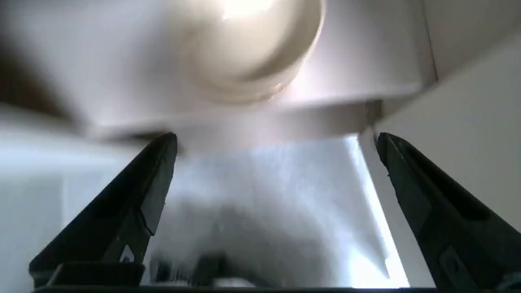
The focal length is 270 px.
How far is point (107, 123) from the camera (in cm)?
31.9
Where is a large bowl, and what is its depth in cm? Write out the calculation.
Location: (247, 39)
Endpoints: (177, 51), (310, 51)
Apparent size = 310 - 177 = 133 px
Actual size: about 15.1 cm
Distance = focal length * actual size / apparent size = 270 * 15.1 / 133 = 30.7 cm
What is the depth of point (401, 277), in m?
0.63
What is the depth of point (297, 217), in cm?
67.6
